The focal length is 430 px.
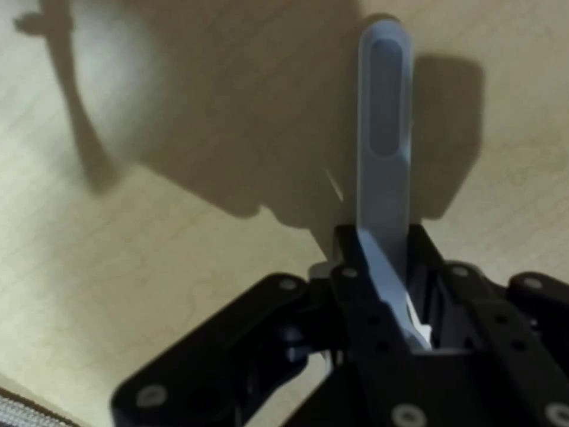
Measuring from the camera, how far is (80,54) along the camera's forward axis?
6.49 inches

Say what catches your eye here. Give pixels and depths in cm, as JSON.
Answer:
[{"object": "grey spoon", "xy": [386, 119], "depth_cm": 15.4}]

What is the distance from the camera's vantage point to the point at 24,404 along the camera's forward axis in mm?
199

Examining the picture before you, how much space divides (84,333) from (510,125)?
0.19 m

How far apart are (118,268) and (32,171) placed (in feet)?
0.17

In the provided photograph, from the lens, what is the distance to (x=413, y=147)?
0.545 feet

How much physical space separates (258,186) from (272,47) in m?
0.05

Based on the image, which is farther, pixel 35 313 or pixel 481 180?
pixel 35 313

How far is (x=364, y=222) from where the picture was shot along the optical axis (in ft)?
0.53

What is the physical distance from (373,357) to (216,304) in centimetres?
11.1

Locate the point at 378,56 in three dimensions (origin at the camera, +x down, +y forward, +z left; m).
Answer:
(-0.055, 0.151, -0.033)

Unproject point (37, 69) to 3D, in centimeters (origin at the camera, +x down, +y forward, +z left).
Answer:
(-5.4, 16.7, 9.2)

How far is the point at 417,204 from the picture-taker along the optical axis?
0.561 feet

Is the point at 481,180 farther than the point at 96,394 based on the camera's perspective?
No

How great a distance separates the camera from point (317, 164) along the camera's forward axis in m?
0.17

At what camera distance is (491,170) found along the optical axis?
0.547 feet

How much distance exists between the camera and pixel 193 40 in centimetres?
16.2
